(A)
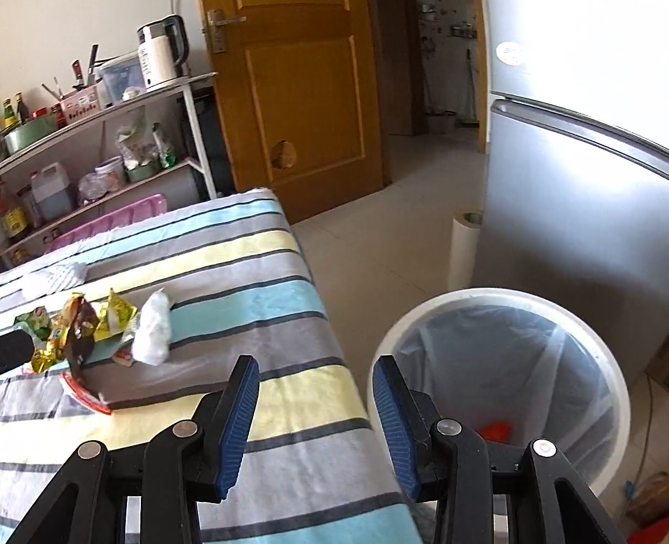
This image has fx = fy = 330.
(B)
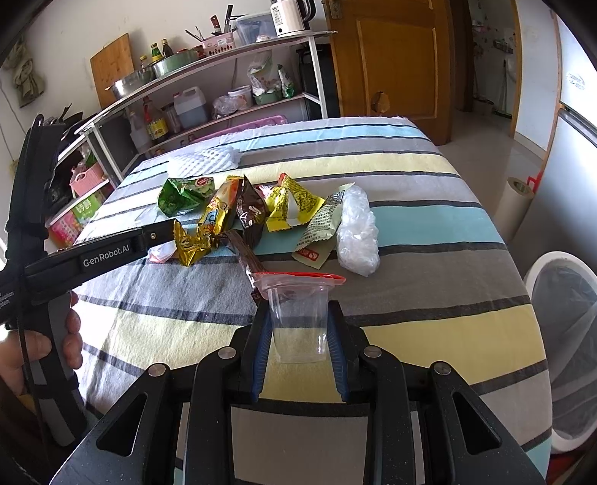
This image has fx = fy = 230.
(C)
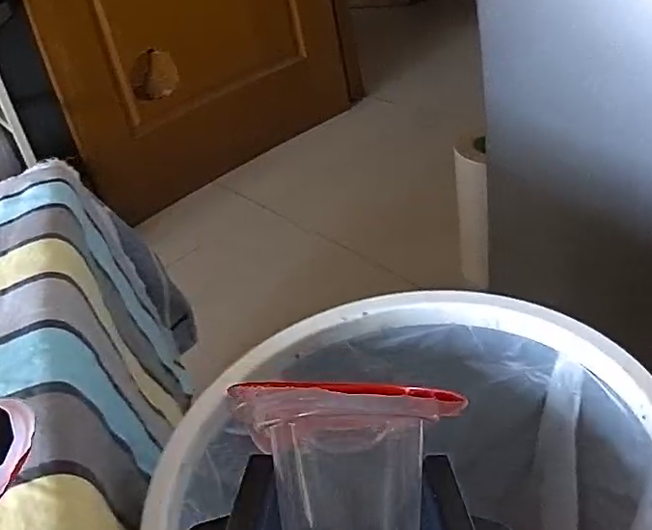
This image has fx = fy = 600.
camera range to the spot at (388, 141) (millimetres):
1520
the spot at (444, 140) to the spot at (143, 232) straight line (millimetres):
780
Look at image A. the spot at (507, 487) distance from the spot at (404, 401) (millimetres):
40
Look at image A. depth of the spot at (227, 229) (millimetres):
397
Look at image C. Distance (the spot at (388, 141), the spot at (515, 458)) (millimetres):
1272
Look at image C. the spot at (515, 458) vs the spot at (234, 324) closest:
spot at (515, 458)
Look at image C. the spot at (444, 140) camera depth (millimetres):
1481
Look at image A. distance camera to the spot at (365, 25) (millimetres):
1207
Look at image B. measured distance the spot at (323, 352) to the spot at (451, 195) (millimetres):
184
